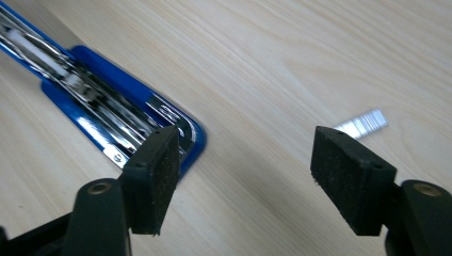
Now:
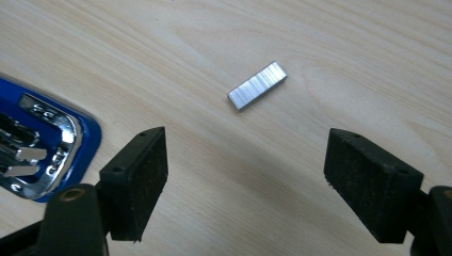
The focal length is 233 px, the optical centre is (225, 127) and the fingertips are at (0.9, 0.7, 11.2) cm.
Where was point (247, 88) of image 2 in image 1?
[348, 127]
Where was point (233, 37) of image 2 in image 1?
[338, 79]
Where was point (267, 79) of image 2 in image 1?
[368, 122]
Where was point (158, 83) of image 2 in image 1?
[264, 106]
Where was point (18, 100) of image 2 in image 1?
[148, 99]
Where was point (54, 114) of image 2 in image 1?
[173, 115]
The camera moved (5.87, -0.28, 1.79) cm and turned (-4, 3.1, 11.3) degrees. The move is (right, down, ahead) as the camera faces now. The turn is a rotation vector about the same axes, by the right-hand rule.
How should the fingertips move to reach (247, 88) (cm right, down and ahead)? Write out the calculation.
In image 1: (348, 127)
Lens distortion: small
With the camera's turn undone = (348, 127) rotated by (4, -3.1, -11.3) degrees = (329, 89)
Disparity in x = 329 − 247 = 82 px
Pixels from centre = 329 − 225 = 104 px
Depth = (focal length × move right − pixels from centre × move ahead) ÷ disparity = (233 × 5.87 − 104 × 1.79) ÷ 82 = (1367.71 − 186.16) ÷ 82 = 1181.55 ÷ 82 = 14.4 cm
Right of the camera = (x − centre x) × depth ÷ focal length = (247 − 225) × 14.4 ÷ 233 = 1.4 cm
Down from the camera = (y − centre y) × depth ÷ focal length = (88 − 127) × 14.4 ÷ 233 = -2.4 cm
From the fingertips = (right, down, depth) − fingertips = (1.4, -2.4, 14.4) − (0.9, 0.7, 11.2) = (0.5, -3.1, 3.2) cm
Would closing now pinch that exact spot? no
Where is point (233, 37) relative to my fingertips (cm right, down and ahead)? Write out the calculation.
In image 1: (338, 79)
Lens distortion: small
With the camera's turn undone = (338, 79) rotated by (4, -3.1, -11.3) degrees = (312, 43)
Disparity in x = 312 − 233 = 79 px
Pixels from centre = 312 − 225 = 87 px
Depth = (focal length × move right − pixels from centre × move ahead) ÷ disparity = (233 × 5.87 − 87 × 1.79) ÷ 79 = (1367.71 − 155.73) ÷ 79 = 1211.98 ÷ 79 = 15.3 cm
Right of the camera = (x − centre x) × depth ÷ focal length = (233 − 225) × 15.3 ÷ 233 = 0.5 cm
Down from the camera = (y − centre y) × depth ÷ focal length = (37 − 127) × 15.3 ÷ 233 = -5.9 cm
From the fingertips = (right, down, depth) − fingertips = (0.5, -5.9, 15.3) − (0.9, 0.7, 11.2) = (-0.4, -6.6, 4.1) cm
Would closing now pinch that exact spot? no
